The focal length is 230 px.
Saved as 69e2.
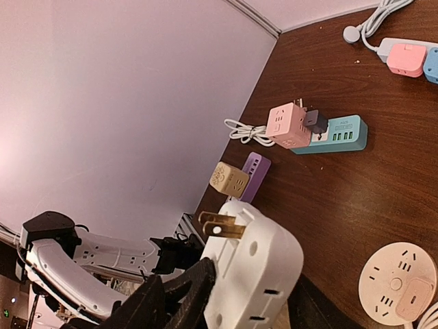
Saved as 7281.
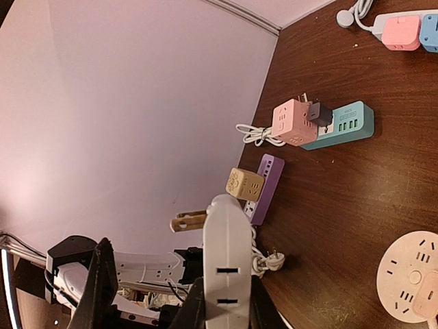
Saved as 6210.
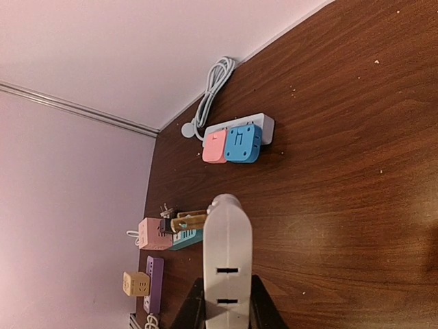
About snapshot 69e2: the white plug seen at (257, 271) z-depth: 72 millimeters
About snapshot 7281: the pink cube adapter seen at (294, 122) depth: 359 millimeters
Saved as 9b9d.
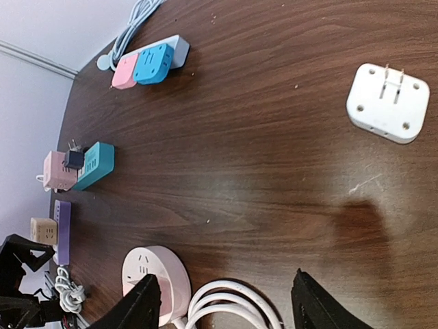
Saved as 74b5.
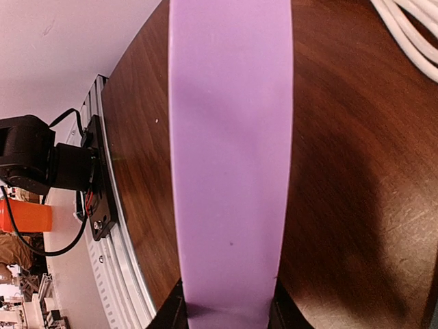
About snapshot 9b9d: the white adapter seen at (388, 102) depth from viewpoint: 144 millimeters
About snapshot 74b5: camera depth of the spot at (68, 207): 397 millimeters
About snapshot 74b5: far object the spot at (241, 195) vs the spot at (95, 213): the spot at (95, 213)
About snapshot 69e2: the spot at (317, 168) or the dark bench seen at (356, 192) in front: the dark bench seen at (356, 192)
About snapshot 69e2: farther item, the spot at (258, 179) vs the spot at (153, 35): the spot at (153, 35)
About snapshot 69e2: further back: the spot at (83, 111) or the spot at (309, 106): the spot at (83, 111)
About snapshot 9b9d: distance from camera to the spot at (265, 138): 219 millimeters
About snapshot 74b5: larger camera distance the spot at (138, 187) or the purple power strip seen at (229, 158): the spot at (138, 187)
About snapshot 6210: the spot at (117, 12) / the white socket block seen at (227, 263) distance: 515 millimeters
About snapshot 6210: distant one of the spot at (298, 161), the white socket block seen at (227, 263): the spot at (298, 161)
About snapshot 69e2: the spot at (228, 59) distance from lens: 708 millimeters
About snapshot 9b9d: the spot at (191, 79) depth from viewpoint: 297 millimeters
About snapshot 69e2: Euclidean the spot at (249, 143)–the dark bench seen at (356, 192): 344 millimeters
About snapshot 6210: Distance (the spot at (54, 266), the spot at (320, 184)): 824 millimeters
